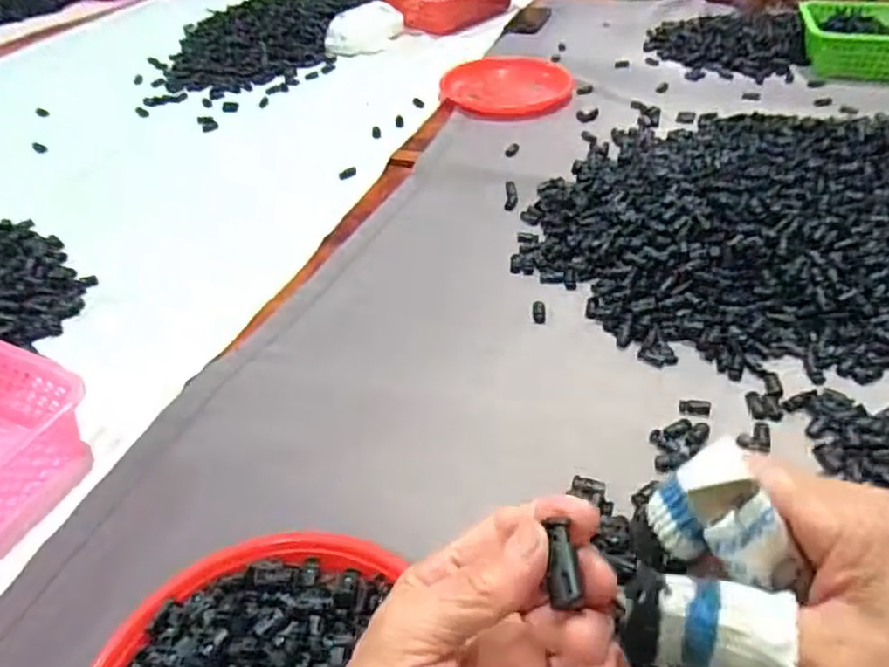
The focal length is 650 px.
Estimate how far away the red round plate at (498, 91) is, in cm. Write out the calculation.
Edge pixels: (439, 88), (574, 88)
True size ≈ 23.6 cm
Size in the image = 574 - 439 = 135 px
Distance = focal length * true size / size in the image = 650 * 23.6 / 135 = 113.6 cm
